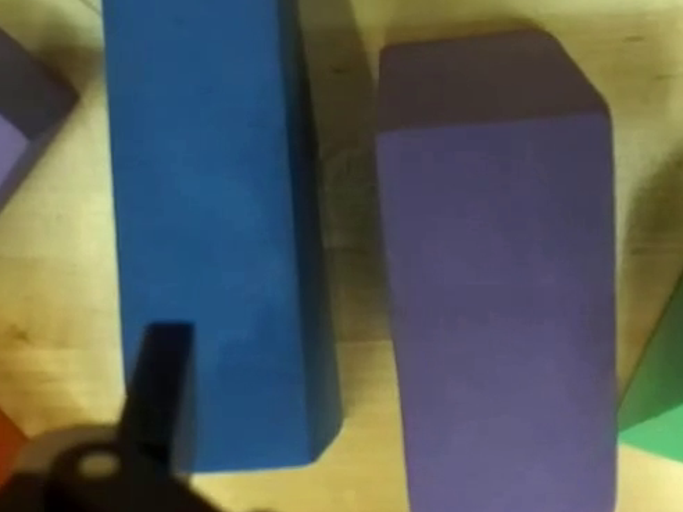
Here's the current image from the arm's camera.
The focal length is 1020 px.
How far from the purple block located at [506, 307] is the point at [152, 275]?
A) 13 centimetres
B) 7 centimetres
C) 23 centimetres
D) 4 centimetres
B
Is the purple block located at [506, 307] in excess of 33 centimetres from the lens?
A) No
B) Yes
A
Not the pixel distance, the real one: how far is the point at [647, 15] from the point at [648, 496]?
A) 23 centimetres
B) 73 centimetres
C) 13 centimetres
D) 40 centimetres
C
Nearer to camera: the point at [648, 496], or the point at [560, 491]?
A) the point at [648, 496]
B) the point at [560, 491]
B
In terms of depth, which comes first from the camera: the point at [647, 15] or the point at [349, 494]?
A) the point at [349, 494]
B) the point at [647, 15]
B
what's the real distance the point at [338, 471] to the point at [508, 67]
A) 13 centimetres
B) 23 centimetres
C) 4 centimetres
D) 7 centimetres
A
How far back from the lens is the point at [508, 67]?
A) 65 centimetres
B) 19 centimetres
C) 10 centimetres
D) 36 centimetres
B
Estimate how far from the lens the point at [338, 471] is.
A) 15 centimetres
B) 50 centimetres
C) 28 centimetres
C
